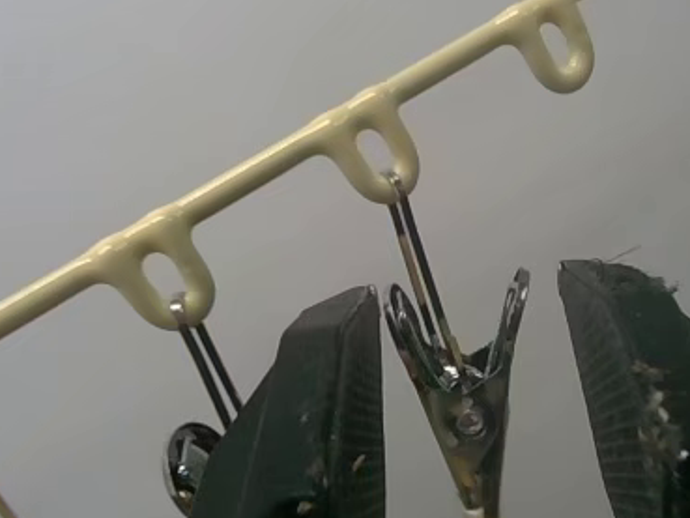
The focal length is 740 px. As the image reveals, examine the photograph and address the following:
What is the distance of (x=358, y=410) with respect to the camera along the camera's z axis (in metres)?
0.080

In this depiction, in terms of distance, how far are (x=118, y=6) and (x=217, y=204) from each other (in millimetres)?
521

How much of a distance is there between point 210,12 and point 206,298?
511 millimetres

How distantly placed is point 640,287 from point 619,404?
0.70 inches

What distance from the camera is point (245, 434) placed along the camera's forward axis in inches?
2.95

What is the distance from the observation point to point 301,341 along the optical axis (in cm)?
8.7

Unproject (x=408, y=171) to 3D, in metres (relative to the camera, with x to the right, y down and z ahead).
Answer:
(0.014, -0.019, 0.155)

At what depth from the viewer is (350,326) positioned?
89 millimetres

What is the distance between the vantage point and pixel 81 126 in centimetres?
62.8

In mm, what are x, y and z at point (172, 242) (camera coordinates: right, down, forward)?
(-33, -3, 147)

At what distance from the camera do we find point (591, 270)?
0.305 ft

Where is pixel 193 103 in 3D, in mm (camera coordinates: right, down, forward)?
(-125, -130, 630)

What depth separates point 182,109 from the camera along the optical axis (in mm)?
631

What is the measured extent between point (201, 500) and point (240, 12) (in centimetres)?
59.1

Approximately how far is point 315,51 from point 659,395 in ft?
1.941

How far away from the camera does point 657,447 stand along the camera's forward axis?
0.214 feet

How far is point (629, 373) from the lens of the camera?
0.073 meters
